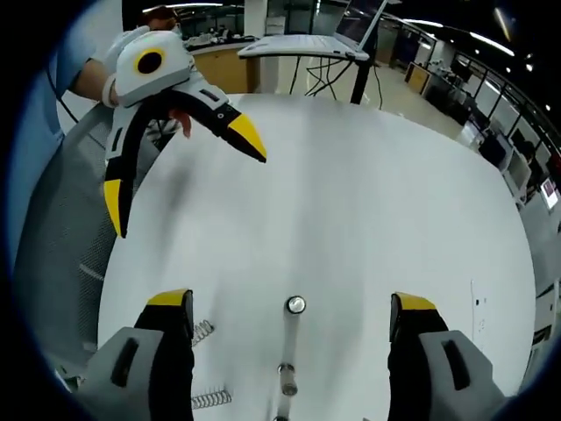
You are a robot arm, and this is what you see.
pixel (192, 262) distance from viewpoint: 186 mm
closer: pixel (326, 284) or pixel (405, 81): pixel (326, 284)
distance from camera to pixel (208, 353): 136 mm
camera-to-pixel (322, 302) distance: 173 mm
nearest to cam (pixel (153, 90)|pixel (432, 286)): pixel (153, 90)
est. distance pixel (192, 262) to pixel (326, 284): 150 mm
